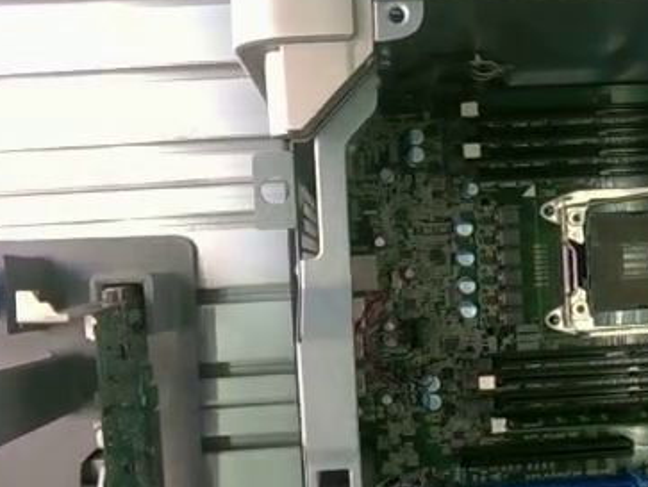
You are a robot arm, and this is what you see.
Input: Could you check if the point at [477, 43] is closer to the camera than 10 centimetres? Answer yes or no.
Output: No
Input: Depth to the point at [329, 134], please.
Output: About 22.7 centimetres
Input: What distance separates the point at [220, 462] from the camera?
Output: About 37.8 centimetres
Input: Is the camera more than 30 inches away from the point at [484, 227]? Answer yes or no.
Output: No
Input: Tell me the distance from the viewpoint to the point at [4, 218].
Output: About 39.1 centimetres
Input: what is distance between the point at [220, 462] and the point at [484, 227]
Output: About 18.9 centimetres
